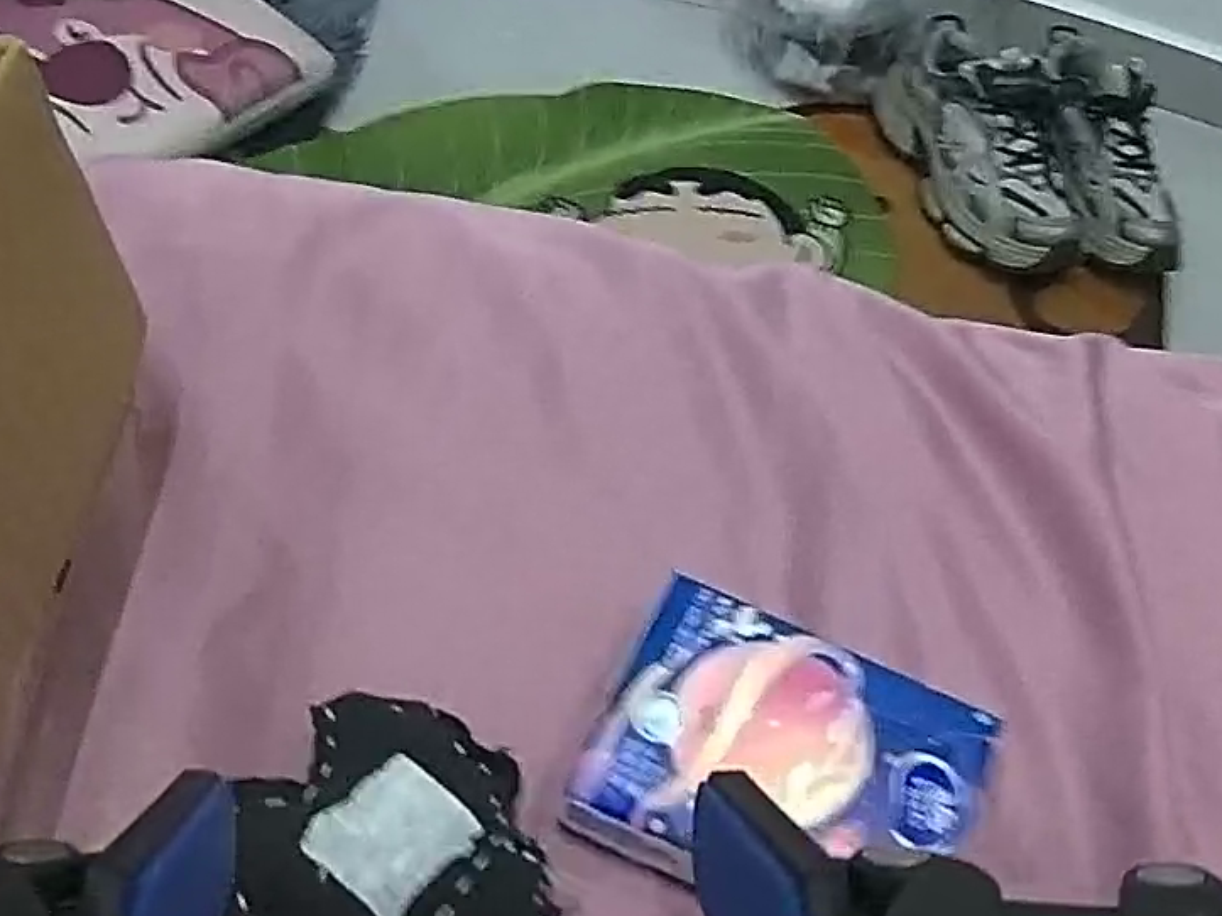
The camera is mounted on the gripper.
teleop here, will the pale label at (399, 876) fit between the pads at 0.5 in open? No
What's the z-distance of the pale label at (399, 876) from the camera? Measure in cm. In this image, the depth of the pale label at (399, 876) is roughly 19.9 cm.
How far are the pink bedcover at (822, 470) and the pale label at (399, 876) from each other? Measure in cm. From the pink bedcover at (822, 470) to the pale label at (399, 876) it is 13.1 cm.
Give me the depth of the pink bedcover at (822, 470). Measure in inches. Seen from the camera, the pink bedcover at (822, 470) lies at a depth of 10.5 in.
